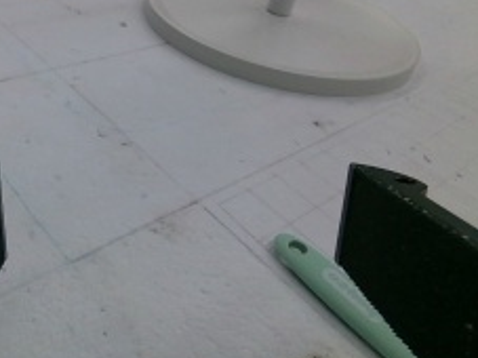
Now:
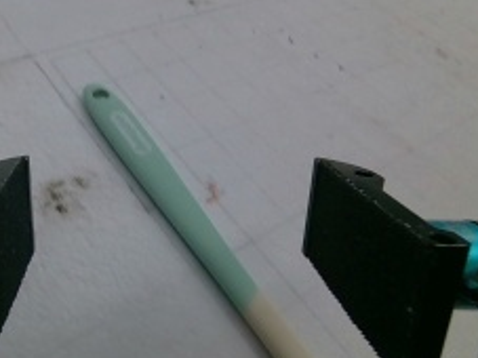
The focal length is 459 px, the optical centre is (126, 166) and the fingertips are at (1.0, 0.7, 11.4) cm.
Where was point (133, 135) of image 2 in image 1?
[357, 298]
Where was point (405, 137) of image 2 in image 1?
out of view
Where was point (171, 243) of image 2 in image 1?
out of view
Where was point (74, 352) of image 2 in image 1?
out of view
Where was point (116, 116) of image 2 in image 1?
[329, 275]
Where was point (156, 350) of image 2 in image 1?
out of view
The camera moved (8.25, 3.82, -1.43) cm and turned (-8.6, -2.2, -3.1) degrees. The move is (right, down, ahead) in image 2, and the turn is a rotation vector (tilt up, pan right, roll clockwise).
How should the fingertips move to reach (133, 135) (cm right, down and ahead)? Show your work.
Same point in image 1: (357, 298)
Lens distortion: small
Corrected for the turn = (357, 298) rotated by (8.6, 2.2, 3.1) degrees = (366, 240)
Shift in x = 366 - 133 = 233 px
Pixels from centre = 366 - 126 = 240 px
Depth = (focal length * move right - pixels from centre * move ahead) / shift = (459 * 8.25 - 240 * (-1.43)) / 233 = (3786.75 - (-343.2)) / 233 = 4129.95 / 233 = 17.7 cm
Right of the camera = (x - centre x) * depth / focal length = (133 - 126) * 17.7 / 459 = 0.3 cm
Down from the camera = (y - centre y) * depth / focal length = (135 - 166) * 17.7 / 459 = -1.2 cm
Offset = (right, down, depth) - fingertips = (0.3, -1.2, 17.7) - (1.0, 0.7, 11.4) = (-0.7, -1.9, 6.3) cm
Between the fingers? no
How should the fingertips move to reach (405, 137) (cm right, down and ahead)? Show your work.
Same point in image 1: out of view, so can't triangulate
Depth by eye ≈ 21.0 cm
Right of the camera = (x - centre x) * depth / focal length = (405 - 126) * 21.0 / 459 = 12.8 cm
Down from the camera = (y - centre y) * depth / focal length = (137 - 166) * 21.0 / 459 = -1.3 cm
Offset = (right, down, depth) - fingertips = (12.8, -1.3, 21.0) - (1.0, 0.7, 11.4) = (11.8, -2.0, 9.6) cm
Between the fingers? no
